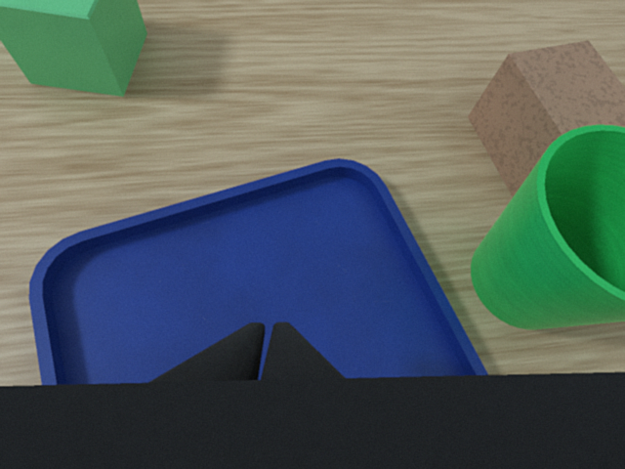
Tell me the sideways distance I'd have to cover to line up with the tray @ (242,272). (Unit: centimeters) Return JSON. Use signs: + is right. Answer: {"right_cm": -1.9}
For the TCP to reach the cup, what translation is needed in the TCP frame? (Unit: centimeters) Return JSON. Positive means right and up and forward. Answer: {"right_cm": 10.0, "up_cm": 1.8, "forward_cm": 2.3}
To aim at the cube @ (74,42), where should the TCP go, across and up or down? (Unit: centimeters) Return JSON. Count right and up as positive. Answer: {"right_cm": -10.6, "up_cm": 11.5}
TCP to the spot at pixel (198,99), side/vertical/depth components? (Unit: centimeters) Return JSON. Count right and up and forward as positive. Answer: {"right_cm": -5.2, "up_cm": 9.2, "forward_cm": 14.0}
